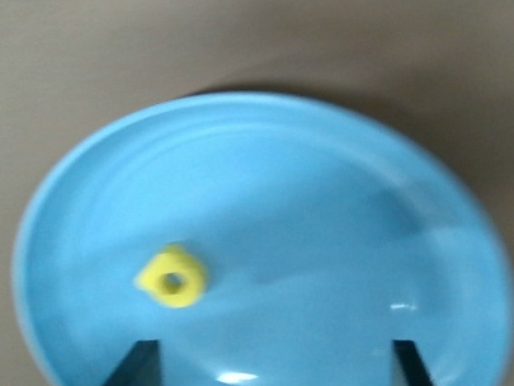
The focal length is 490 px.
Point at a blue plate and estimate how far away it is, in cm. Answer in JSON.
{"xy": [430, 231], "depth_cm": 19.0}
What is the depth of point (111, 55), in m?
0.184
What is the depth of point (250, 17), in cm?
17.5
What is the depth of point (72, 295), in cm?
21.1
